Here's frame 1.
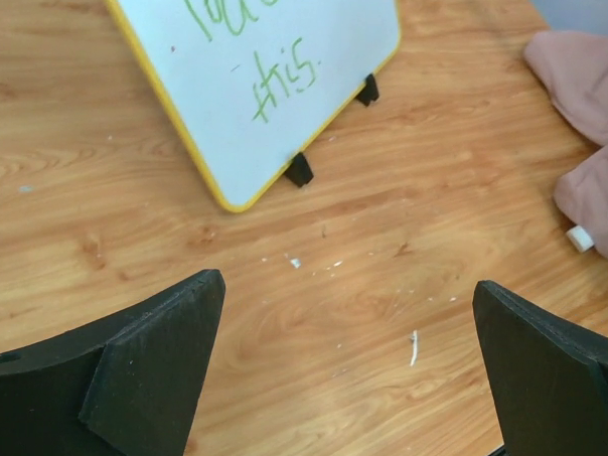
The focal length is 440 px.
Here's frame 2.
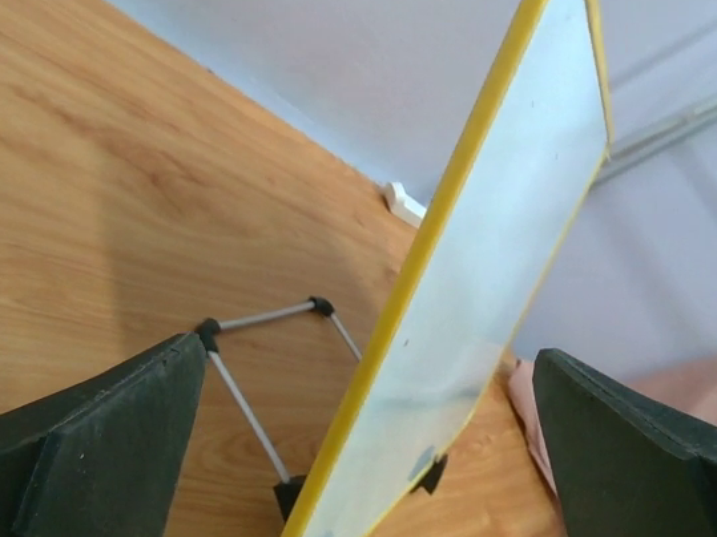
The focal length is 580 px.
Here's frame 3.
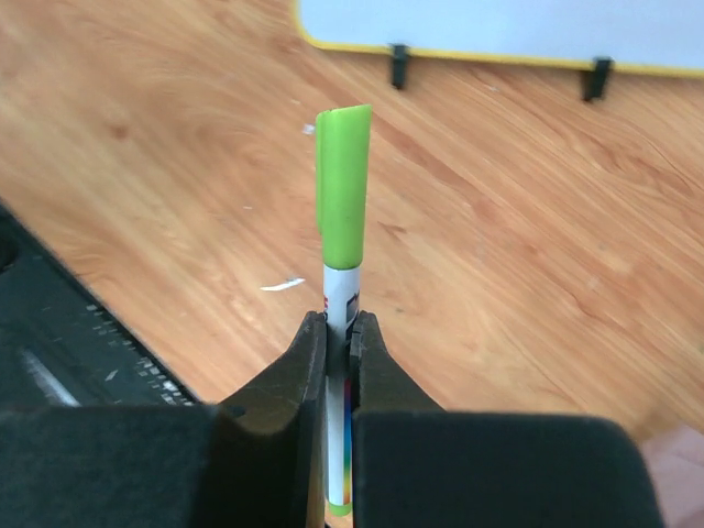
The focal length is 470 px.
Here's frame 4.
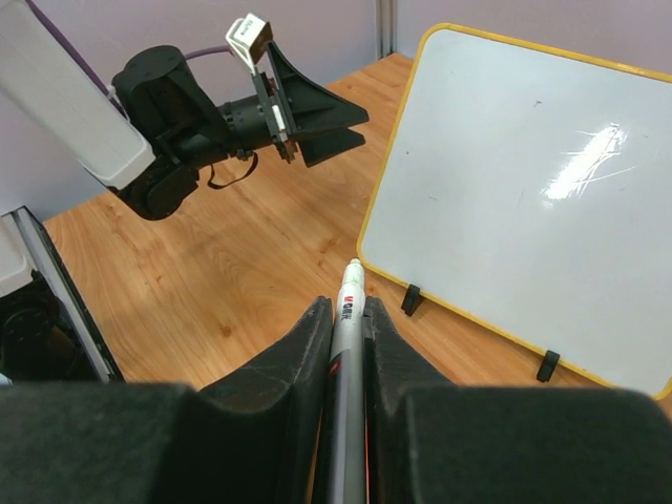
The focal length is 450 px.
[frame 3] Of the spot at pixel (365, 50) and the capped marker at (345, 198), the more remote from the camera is the spot at pixel (365, 50).
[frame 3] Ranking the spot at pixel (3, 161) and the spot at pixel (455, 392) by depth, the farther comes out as the spot at pixel (3, 161).
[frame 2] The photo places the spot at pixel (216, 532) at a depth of 27 centimeters.
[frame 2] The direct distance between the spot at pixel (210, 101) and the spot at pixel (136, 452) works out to 41 centimeters.
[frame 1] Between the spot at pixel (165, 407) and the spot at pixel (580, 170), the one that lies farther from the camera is the spot at pixel (580, 170).
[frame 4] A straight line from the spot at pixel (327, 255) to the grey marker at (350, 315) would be 45 centimeters long.
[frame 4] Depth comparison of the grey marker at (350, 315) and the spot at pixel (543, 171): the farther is the spot at pixel (543, 171).
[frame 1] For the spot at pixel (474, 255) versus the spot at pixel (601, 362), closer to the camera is the spot at pixel (601, 362).
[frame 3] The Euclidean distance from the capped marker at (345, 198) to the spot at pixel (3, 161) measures 45 centimeters.
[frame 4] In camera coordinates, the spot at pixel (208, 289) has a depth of 58 centimeters.
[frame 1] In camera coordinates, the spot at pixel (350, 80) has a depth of 48 centimeters.
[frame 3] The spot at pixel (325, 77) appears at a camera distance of 41 centimeters.
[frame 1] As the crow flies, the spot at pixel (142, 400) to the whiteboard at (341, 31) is 43 centimeters.
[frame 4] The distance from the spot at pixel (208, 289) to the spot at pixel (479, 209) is 34 centimeters.
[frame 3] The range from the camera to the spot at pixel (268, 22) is 43 centimeters.
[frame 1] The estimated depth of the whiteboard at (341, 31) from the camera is 45 centimeters.
